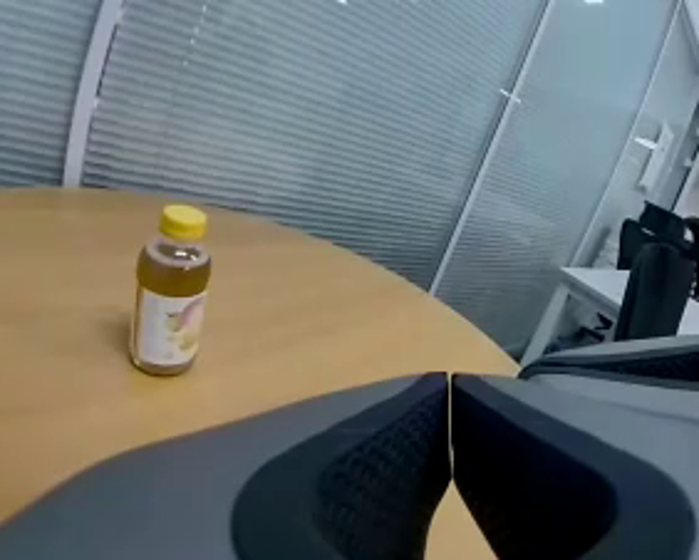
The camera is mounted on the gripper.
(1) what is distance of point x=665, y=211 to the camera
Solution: about 1.63 meters
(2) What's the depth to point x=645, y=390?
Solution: about 0.08 meters
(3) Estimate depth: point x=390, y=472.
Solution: about 0.09 meters
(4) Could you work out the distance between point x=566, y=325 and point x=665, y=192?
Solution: about 1.71 meters
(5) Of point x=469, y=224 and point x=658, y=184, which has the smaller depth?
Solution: point x=469, y=224
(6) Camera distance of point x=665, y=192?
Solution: about 2.57 meters
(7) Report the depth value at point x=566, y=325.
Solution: about 2.44 meters
